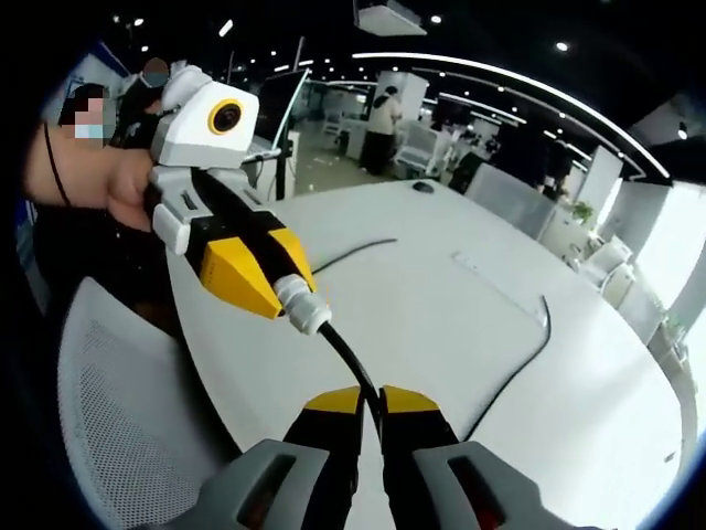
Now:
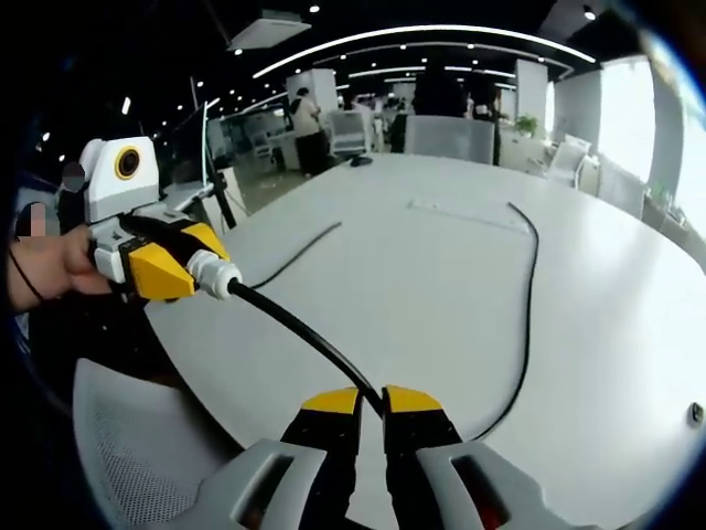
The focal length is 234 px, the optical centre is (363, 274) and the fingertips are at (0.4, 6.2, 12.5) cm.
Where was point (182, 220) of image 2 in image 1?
[267, 212]
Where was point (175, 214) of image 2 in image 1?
[258, 199]
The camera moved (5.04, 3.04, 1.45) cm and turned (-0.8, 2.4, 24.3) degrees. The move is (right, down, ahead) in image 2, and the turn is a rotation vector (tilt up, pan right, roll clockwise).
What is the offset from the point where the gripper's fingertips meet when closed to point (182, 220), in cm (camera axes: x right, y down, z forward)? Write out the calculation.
In image 1: (267, 212)
Lens distortion: too large to triangulate
Depth by eye: about 13.4 cm
Right of the camera: about -13.7 cm
Down from the camera: about -4.1 cm
Offset = (right, down, depth) - fingertips = (-13.7, -4.1, 13.4) - (0.4, 6.2, 12.5) = (-14.1, -10.3, 0.9) cm
Between the fingers? no
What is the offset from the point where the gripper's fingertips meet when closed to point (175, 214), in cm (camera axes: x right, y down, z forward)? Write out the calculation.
In image 1: (258, 199)
Lens distortion: too large to triangulate
Depth by eye: about 14.1 cm
Right of the camera: about -15.4 cm
Down from the camera: about -4.9 cm
Offset = (right, down, depth) - fingertips = (-15.4, -4.9, 14.1) - (0.4, 6.2, 12.5) = (-15.8, -11.1, 1.6) cm
Between the fingers? no
